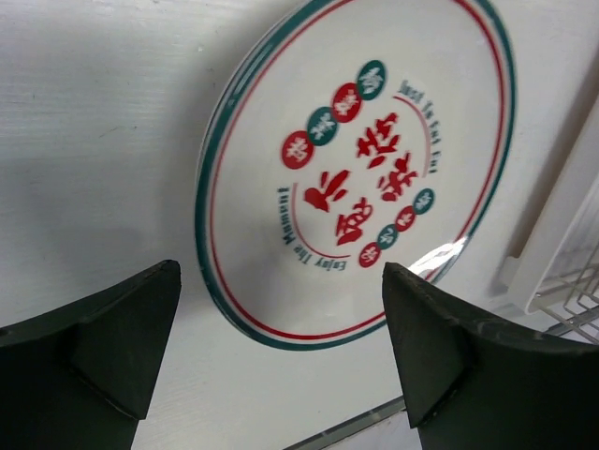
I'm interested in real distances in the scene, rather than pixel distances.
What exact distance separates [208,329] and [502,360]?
0.651 ft

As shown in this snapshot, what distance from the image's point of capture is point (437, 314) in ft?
0.298

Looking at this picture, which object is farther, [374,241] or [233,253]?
[374,241]

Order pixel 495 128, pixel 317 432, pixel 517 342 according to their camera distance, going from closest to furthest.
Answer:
pixel 517 342 < pixel 495 128 < pixel 317 432

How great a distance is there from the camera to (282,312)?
213mm

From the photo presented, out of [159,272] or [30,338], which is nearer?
[30,338]

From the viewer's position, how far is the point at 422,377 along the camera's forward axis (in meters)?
0.102

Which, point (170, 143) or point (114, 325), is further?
point (170, 143)

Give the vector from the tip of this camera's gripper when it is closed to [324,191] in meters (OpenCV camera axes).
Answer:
(0.022, -0.036, 0.047)

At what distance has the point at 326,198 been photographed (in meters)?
0.199

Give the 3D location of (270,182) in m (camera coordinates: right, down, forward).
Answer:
(-0.010, -0.022, 0.177)

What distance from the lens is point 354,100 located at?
0.178m

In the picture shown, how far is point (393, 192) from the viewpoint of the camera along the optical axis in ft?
0.729

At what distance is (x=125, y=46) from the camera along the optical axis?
14.5 cm

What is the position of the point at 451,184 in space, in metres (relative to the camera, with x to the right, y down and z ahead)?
(0.104, -0.029, 0.240)

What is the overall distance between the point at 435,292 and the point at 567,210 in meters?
0.286

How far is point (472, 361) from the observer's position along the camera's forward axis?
0.074 metres

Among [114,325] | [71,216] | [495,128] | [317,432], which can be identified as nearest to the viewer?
[114,325]

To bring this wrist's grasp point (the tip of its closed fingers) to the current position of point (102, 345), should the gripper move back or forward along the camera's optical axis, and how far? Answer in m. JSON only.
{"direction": "back", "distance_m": 0.058}

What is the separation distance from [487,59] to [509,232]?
0.708 ft

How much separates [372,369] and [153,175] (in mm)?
283

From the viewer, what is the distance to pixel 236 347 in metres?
0.254

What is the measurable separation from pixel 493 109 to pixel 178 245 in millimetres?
196

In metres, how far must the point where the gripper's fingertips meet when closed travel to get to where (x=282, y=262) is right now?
0.055

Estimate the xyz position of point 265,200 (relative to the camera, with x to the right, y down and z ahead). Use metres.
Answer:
(-0.013, -0.014, 0.180)

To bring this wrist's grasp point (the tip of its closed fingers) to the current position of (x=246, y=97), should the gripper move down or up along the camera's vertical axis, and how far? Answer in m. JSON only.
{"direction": "up", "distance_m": 0.066}

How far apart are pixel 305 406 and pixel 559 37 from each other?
35.3 cm
